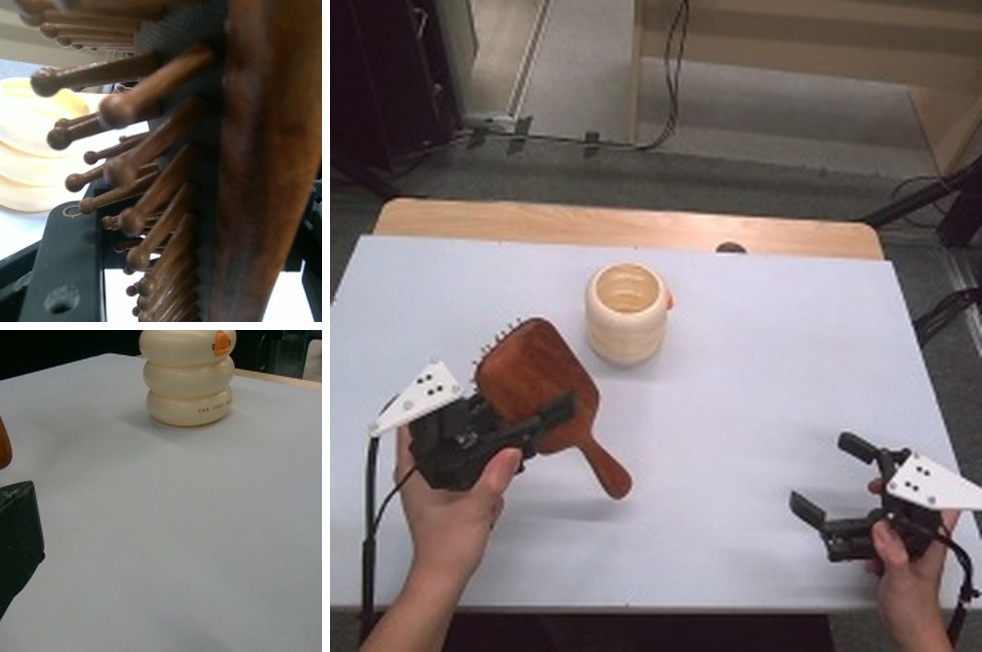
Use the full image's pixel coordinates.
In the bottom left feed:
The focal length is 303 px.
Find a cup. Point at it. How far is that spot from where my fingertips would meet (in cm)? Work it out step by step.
Where the fingertips would meet: at (192, 513), depth ~ 11.2 cm
Cup: at (201, 411), depth ~ 32.6 cm
Forward = object depth - fingertip depth = 32.6 - 11.2 = 21.4 cm
Right of the fingertips ~ 2.7 cm
Down from the fingertips ~ -9.8 cm
Distance = sqrt(forward**2 + right**2 + down**2) = sqrt(21.4**2 + 2.7**2 + (-9.8)**2) = 23.7 cm
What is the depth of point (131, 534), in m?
0.212
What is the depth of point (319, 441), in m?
0.298
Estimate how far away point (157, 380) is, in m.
0.320
